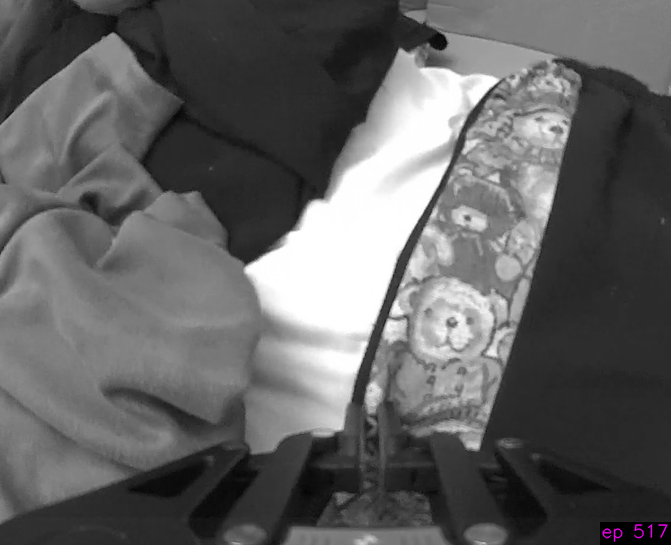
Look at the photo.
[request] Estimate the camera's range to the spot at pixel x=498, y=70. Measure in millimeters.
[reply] 365 millimeters.
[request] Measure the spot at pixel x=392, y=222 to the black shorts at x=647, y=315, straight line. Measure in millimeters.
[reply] 136 millimeters.
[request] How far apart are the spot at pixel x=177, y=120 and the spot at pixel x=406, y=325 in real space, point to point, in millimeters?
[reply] 162 millimeters.
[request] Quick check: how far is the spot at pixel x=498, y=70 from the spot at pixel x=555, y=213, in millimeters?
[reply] 269 millimeters.
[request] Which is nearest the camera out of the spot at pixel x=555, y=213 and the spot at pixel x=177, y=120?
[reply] The spot at pixel x=555, y=213.
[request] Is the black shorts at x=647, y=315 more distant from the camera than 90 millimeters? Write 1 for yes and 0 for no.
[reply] 1
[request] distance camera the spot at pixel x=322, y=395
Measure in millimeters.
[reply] 162 millimeters.
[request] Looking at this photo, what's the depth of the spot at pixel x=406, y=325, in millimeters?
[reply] 158 millimeters.
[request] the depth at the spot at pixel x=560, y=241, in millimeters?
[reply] 172 millimeters.
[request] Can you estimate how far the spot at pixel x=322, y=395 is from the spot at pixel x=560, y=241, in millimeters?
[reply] 130 millimeters.
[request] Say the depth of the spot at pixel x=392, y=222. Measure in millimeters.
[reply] 202 millimeters.
